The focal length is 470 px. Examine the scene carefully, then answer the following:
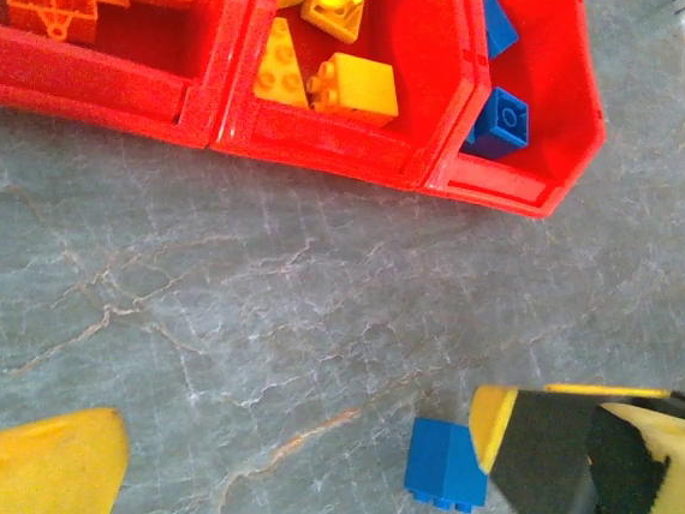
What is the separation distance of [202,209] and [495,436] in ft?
0.548

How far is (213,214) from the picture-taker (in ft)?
0.780

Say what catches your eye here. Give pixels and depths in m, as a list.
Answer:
- containers (331, 160): 0.241 m

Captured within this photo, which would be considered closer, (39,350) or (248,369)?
(39,350)

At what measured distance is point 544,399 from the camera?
0.546 feet

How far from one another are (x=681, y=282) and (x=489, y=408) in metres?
0.427

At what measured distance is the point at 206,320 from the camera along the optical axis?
0.226 meters

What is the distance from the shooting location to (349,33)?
0.906ft

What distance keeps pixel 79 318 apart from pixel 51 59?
102mm

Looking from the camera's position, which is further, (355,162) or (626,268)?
(626,268)

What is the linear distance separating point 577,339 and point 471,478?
0.180 metres

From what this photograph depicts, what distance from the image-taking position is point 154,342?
212 mm

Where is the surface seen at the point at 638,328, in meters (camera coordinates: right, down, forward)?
(0.271, 0.065, 0.426)

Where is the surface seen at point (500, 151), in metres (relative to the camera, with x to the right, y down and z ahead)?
(0.109, -0.072, 0.323)

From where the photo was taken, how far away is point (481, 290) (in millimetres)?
328

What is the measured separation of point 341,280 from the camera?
0.885ft

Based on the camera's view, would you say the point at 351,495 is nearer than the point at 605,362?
Yes

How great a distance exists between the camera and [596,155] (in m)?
0.448
